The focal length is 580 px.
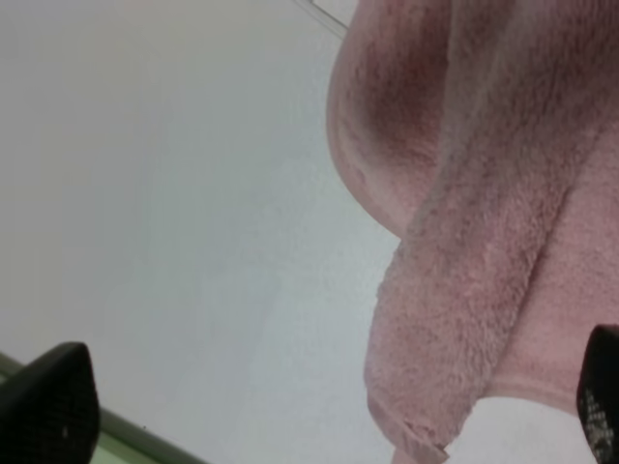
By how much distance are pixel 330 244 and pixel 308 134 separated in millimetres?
38

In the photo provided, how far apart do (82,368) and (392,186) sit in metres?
0.110

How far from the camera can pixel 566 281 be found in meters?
0.161

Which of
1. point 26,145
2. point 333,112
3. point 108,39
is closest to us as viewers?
point 333,112

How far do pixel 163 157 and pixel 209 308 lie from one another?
6.3 cm

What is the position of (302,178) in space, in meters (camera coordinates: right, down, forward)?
(-0.004, -0.020, 0.201)

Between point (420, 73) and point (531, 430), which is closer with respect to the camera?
point (531, 430)

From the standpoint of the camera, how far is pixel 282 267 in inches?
8.53

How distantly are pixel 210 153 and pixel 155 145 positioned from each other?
25 millimetres

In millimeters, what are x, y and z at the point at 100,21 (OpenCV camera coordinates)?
(-79, -79, 217)

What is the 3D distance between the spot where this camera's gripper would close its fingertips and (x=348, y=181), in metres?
0.084

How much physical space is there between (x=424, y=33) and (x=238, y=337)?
0.138m

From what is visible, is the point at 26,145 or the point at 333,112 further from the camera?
the point at 26,145

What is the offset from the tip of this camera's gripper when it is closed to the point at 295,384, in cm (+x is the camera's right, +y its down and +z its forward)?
(-1.1, 2.9, 10.8)

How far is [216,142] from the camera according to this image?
0.212m

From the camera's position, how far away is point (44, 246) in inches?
10.73

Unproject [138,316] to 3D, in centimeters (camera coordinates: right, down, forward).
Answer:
(-7.7, 3.6, 26.0)

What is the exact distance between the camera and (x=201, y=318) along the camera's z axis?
0.799 feet

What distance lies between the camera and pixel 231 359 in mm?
243

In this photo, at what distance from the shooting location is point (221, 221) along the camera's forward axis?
22.2cm

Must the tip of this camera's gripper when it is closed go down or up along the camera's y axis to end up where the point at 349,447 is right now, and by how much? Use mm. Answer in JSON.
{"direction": "down", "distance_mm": 52}

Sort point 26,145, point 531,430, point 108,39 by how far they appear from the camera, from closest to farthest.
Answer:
1. point 531,430
2. point 108,39
3. point 26,145

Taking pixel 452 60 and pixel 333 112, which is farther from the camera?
pixel 333 112

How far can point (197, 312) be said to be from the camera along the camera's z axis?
0.798ft

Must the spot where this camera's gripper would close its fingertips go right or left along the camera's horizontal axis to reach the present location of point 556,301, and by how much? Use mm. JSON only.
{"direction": "right", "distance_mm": 64}

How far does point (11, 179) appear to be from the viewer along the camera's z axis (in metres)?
0.268

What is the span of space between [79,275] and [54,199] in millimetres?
36
